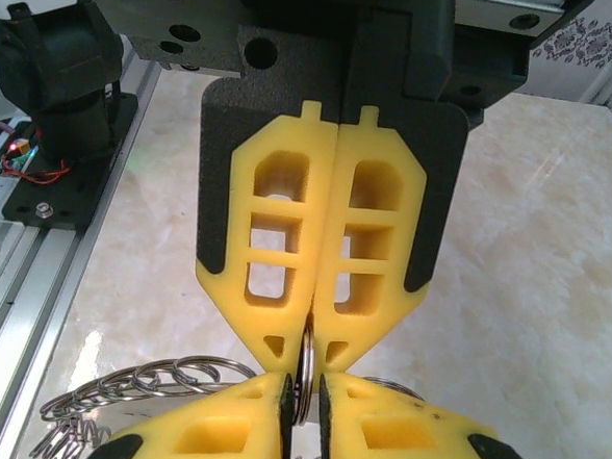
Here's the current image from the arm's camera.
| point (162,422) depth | 0.07 metres. |
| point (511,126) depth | 0.59 metres. |
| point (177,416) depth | 0.07 metres. |
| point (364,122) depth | 0.08 metres. |
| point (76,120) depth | 0.36 metres. |
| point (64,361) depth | 0.28 metres. |
